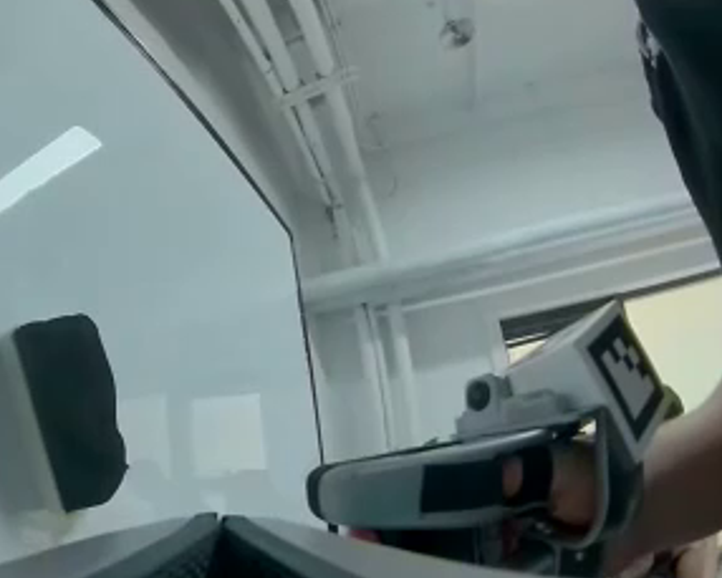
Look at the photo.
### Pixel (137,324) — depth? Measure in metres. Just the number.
0.288

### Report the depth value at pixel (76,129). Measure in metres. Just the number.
0.259

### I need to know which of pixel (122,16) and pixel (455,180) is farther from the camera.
pixel (455,180)

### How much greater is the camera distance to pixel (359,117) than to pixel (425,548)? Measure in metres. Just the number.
2.593

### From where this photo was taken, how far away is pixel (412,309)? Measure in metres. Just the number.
2.707

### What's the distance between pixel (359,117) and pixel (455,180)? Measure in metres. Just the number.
0.809

